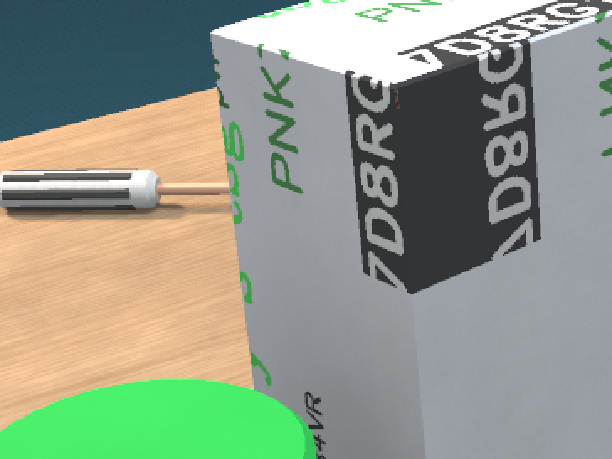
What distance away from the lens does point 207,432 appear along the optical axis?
15.02 inches

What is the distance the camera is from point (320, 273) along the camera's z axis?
40.1 centimetres

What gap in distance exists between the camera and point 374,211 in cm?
37.7

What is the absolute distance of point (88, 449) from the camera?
14.96 inches

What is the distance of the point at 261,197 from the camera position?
411mm

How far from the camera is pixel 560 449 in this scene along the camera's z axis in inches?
16.37

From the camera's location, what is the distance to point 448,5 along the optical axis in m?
0.406

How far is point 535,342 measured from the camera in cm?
40.1
